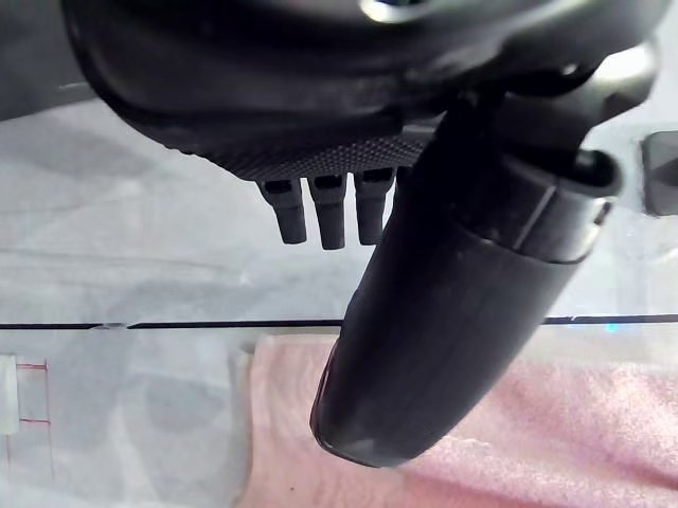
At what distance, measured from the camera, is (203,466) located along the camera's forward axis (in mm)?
297

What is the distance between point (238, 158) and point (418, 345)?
2.21 inches

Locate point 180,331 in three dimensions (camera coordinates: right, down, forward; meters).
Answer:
(-0.166, 0.063, 0.306)

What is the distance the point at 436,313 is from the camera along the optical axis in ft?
0.16

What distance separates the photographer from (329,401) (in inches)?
2.63

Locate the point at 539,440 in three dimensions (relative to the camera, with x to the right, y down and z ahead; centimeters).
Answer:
(11.5, 10.9, 20.1)

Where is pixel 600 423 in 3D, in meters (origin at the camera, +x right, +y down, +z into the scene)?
(0.149, 0.097, 0.196)

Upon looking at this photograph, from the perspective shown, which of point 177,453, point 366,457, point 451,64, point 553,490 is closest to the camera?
point 451,64

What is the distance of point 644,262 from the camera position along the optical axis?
9.78 inches

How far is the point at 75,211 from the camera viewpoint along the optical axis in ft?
1.06

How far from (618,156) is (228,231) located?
1.087 feet

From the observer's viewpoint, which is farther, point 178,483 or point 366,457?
point 178,483

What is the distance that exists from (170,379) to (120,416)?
0.222ft

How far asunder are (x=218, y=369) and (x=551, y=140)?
1.041 feet

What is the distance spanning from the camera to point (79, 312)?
32.2 centimetres

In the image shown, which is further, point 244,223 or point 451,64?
point 244,223

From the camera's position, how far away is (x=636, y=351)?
249 mm

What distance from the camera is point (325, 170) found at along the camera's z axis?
88 millimetres

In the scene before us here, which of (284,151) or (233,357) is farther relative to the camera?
(233,357)

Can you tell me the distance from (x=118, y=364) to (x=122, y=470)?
0.339 feet

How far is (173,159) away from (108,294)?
0.15 meters

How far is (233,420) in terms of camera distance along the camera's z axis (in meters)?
0.29

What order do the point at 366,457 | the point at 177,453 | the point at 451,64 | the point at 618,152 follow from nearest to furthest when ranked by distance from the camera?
the point at 451,64, the point at 366,457, the point at 618,152, the point at 177,453
